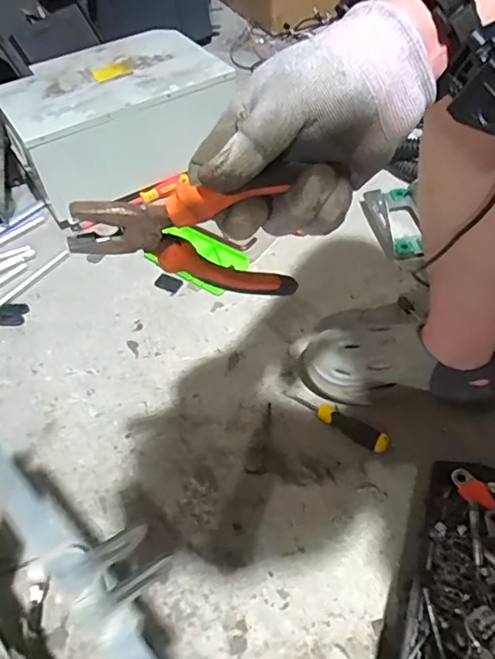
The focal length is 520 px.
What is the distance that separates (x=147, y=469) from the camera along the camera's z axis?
735mm

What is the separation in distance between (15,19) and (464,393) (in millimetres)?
1217

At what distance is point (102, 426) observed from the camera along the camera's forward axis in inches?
30.66

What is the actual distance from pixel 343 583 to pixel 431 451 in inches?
8.30

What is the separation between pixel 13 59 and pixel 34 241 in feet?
1.704

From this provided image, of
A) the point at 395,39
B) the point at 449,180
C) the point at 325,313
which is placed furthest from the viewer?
the point at 325,313

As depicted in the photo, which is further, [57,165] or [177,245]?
[57,165]

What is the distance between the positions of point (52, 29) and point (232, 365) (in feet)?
3.271

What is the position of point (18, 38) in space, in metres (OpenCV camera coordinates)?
(-0.536, -0.684, 1.180)

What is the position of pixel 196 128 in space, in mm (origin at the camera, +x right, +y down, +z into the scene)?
(-110, -433, 1085)

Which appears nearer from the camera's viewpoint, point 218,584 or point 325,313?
point 218,584

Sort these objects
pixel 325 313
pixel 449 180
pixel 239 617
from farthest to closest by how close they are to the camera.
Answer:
pixel 325 313, pixel 239 617, pixel 449 180

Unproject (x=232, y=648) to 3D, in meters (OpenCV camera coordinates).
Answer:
(-0.017, 0.356, 0.598)

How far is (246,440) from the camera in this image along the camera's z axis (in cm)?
75.3

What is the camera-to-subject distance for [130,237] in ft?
0.888

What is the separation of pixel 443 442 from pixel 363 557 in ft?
0.636

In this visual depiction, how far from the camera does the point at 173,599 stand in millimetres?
630

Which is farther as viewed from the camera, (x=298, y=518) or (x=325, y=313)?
(x=325, y=313)

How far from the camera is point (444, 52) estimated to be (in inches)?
10.64

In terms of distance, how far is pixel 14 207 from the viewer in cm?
105.5

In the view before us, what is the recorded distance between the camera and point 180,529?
708mm

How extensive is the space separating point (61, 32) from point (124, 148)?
0.525m

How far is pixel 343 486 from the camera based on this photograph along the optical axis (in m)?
0.704
